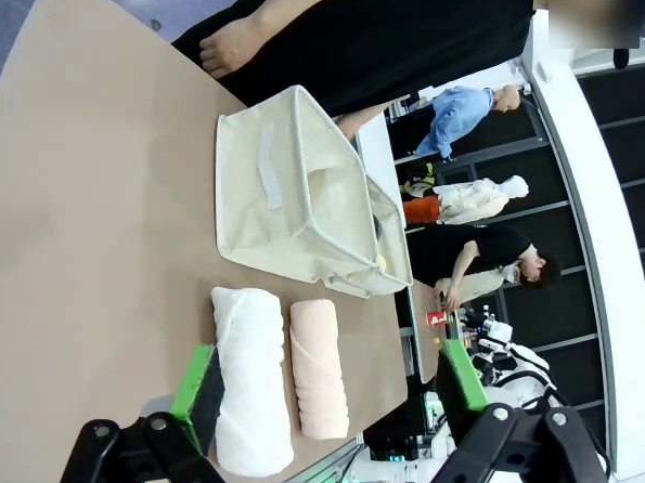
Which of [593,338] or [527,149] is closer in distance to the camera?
[593,338]

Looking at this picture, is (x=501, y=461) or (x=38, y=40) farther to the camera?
(x=38, y=40)

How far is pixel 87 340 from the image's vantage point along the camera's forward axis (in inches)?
11.17

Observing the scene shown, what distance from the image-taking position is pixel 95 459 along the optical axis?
0.244ft

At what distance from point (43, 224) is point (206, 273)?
216 mm

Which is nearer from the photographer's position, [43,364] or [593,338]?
[43,364]

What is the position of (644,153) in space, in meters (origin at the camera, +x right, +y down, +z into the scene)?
(3.492, -0.965, 3.155)

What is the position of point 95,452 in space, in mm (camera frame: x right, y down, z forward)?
(-57, 53, 77)

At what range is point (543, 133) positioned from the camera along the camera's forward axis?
3.827 metres

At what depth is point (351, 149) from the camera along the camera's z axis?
698 millimetres

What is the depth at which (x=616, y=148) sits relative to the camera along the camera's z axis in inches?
130.52

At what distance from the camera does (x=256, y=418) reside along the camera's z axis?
37.0cm

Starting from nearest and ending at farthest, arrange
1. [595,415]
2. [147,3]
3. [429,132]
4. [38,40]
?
[38,40] → [147,3] → [429,132] → [595,415]

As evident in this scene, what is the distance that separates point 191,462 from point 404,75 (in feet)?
2.345

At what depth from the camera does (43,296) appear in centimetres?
25.5

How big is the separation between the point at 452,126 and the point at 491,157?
2.156 metres

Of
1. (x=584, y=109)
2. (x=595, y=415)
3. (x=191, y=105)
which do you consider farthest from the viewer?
(x=584, y=109)

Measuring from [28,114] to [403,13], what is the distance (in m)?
0.562

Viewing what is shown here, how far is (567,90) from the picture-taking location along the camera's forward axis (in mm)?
3618

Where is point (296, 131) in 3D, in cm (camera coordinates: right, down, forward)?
(-3.2, -13.7, 47.6)

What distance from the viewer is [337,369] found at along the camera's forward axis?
0.577 m

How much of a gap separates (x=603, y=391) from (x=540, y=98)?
3.271 metres

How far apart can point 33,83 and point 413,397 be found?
2006mm
